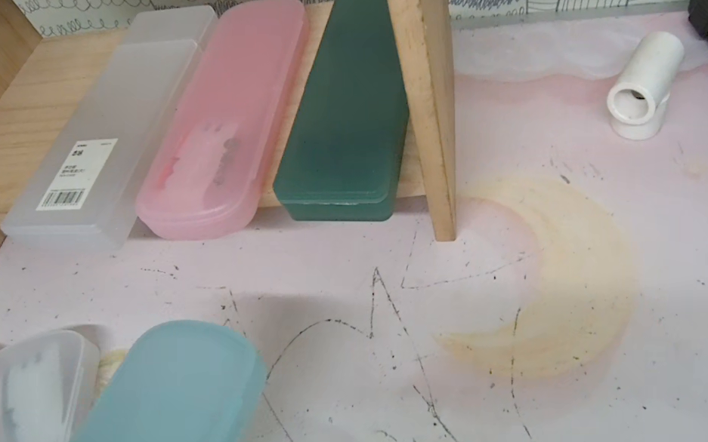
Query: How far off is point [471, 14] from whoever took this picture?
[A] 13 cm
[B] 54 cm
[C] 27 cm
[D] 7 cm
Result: [B] 54 cm
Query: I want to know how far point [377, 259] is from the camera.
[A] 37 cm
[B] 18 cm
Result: [A] 37 cm
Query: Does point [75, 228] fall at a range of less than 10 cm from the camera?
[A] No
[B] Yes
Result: [A] No
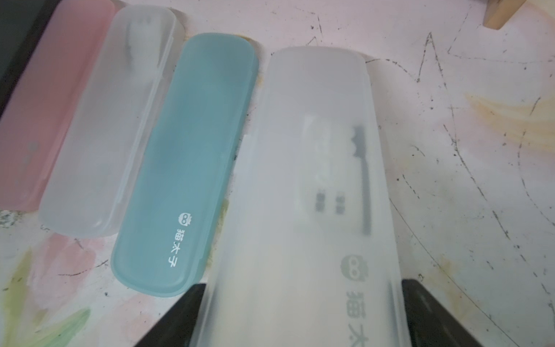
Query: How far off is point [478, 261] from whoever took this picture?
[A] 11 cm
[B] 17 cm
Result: [B] 17 cm
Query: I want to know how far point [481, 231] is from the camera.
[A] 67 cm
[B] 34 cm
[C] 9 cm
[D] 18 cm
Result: [D] 18 cm
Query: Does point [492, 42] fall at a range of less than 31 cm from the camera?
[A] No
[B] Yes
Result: [B] Yes
